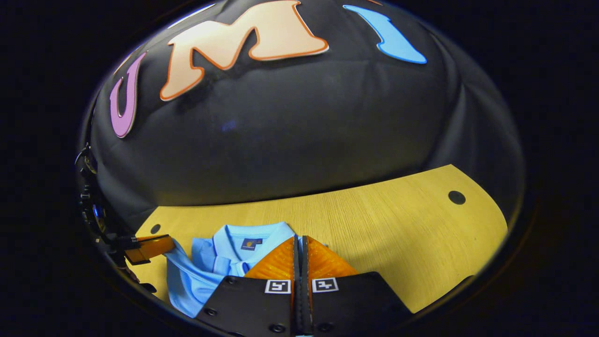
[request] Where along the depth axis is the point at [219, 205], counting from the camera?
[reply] About 35.1 cm.
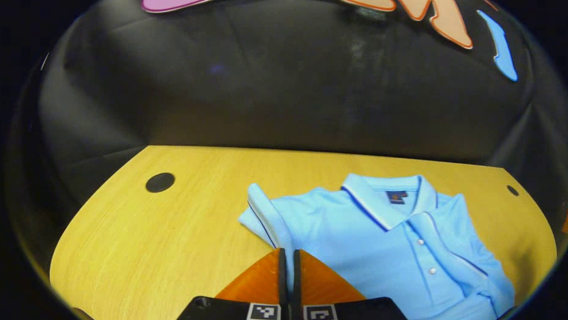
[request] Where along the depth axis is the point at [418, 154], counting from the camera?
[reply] About 34.9 cm.
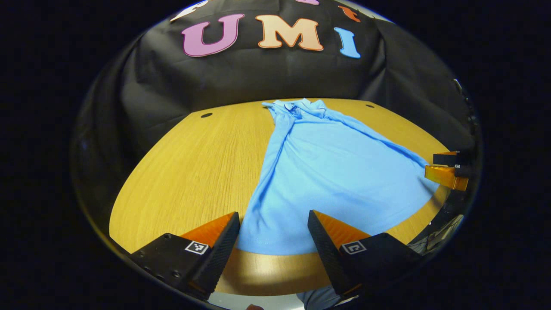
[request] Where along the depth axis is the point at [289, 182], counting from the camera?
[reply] About 18.3 cm.
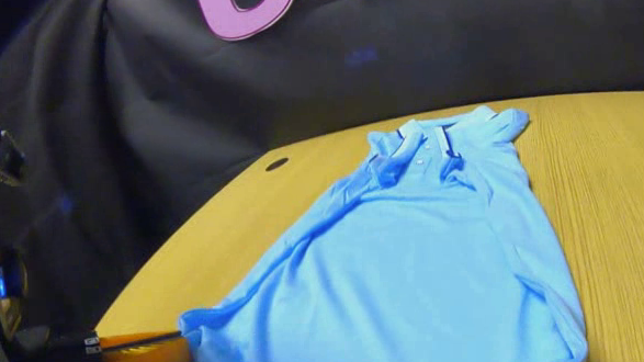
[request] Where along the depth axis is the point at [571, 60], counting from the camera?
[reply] About 49.9 cm.
